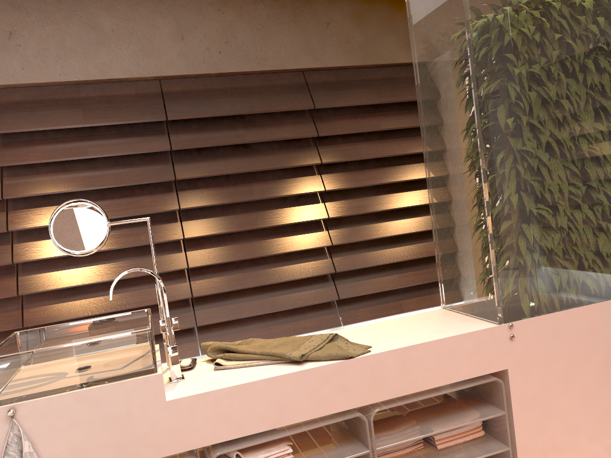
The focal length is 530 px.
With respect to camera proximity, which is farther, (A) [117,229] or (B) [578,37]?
(A) [117,229]

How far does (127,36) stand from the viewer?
130 inches

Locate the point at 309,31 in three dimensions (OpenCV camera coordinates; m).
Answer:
(0.03, -1.36, 3.66)

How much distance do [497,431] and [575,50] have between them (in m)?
1.34

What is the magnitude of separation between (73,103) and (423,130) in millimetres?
2259

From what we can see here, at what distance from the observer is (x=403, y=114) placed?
384 cm

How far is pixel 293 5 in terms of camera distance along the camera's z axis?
362cm

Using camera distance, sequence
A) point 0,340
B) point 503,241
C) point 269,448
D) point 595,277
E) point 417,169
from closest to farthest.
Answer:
1. point 269,448
2. point 503,241
3. point 595,277
4. point 0,340
5. point 417,169

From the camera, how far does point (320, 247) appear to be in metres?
3.64

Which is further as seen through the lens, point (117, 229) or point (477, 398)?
point (117, 229)

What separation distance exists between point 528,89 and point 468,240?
54 centimetres

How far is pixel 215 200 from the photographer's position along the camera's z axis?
3.42m

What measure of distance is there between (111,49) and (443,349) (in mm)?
2741

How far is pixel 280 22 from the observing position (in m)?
3.59

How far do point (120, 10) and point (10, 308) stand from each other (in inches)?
76.0

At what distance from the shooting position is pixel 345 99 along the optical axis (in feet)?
12.1

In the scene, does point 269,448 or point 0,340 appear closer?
point 269,448

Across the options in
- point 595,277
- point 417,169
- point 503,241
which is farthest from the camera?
point 417,169

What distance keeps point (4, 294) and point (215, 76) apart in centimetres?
187

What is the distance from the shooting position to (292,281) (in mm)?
3663

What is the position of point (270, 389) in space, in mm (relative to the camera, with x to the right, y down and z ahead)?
(-100, 462, 1521)

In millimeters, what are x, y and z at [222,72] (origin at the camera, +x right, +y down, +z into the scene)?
(-548, -1032, 3485)

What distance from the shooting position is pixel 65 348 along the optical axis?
4.48 ft
